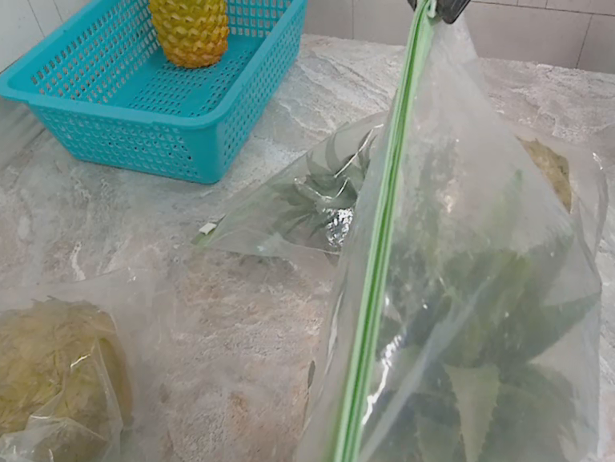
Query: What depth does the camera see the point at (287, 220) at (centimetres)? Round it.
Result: Depth: 51 centimetres.
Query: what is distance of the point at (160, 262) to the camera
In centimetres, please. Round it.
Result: Depth: 52 centimetres.
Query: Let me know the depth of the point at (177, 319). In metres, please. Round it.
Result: Estimated at 0.47 metres.
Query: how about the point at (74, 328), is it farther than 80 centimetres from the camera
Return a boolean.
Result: false
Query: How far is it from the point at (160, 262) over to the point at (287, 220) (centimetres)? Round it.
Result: Roughly 13 centimetres in a straight line.
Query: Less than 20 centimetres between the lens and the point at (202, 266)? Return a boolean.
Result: false
